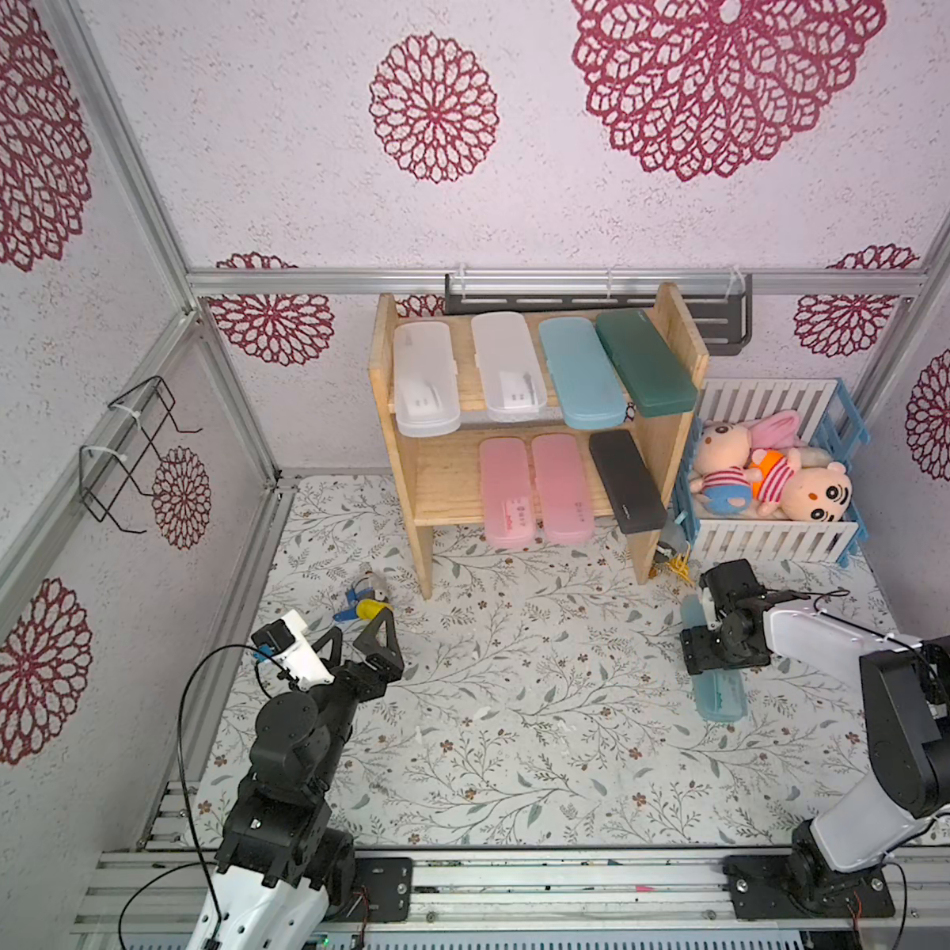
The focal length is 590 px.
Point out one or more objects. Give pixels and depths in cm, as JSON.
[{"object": "black pencil case", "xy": [636, 502], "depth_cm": 88.9}, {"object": "blue white toy crib", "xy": [832, 423], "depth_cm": 117.8}, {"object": "teal pencil case on top", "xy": [590, 397], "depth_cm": 70.8}, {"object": "dark green pencil case", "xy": [657, 385], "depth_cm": 72.0}, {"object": "wooden two-tier shelf", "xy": [672, 314], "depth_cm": 78.5}, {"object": "orange shirt plush doll", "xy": [781, 486], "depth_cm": 105.2}]
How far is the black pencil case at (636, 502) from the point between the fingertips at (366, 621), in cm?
42.6
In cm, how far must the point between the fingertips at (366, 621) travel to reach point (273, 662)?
14.5
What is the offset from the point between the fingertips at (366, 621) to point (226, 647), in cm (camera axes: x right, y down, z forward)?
-8.0, -0.8, -19.5
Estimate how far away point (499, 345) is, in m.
0.775
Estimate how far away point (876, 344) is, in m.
1.068
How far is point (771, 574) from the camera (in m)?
1.075
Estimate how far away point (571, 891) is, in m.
0.768
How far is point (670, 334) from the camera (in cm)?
79.6
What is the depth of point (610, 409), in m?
0.686
